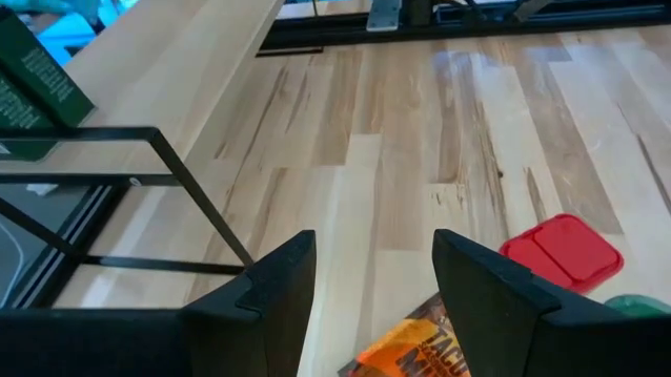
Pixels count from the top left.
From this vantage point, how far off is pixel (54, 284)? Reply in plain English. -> The scene depth at pixel (54, 284) is 34.1 centimeters.
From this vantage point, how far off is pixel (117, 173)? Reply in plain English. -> The estimated depth of pixel (117, 173) from the camera is 22.0 centimeters.
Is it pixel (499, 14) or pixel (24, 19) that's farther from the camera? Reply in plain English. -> Given pixel (499, 14) and pixel (24, 19), the farther one from the lens is pixel (24, 19).
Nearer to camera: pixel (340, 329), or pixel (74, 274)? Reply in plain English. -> The nearer to the camera, of pixel (340, 329) and pixel (74, 274), is pixel (340, 329).
